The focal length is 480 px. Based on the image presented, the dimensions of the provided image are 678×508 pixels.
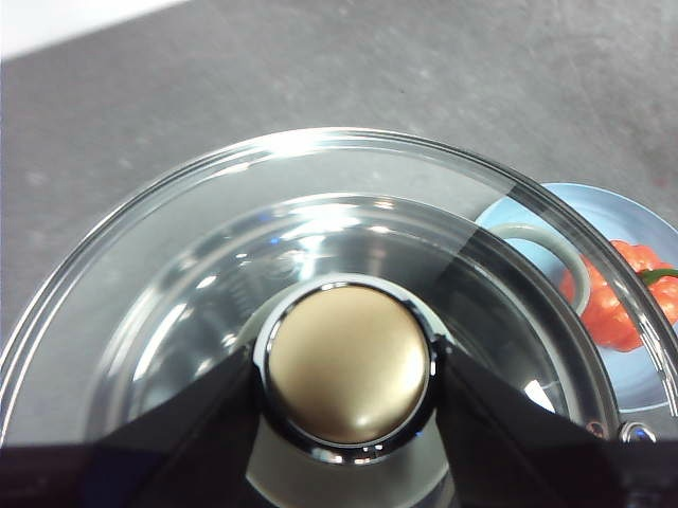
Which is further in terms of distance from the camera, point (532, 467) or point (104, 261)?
point (104, 261)

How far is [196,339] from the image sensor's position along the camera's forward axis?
178 mm

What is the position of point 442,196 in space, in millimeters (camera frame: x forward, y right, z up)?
(424, 84, 52)

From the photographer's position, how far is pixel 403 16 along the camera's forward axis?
1.994 ft

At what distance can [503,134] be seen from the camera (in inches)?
19.74

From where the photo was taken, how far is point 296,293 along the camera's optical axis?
0.116m

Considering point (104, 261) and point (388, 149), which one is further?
point (388, 149)

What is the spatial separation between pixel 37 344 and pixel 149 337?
0.035 metres

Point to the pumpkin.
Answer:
(620, 302)

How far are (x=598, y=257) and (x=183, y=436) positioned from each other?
153 millimetres

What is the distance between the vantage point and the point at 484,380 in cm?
10.2

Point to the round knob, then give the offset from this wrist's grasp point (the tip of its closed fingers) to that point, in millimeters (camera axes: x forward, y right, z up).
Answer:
(349, 365), offset (-17, -1, 5)

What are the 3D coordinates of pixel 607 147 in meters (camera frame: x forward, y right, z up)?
(0.494, 0.266, 0.110)

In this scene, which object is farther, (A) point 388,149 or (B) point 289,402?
(A) point 388,149

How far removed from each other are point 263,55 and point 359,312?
20.51 inches

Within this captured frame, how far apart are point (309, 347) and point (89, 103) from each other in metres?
0.517

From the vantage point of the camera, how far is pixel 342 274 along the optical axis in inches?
4.65

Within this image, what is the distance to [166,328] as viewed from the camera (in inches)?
6.91

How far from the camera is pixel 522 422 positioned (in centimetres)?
8.5
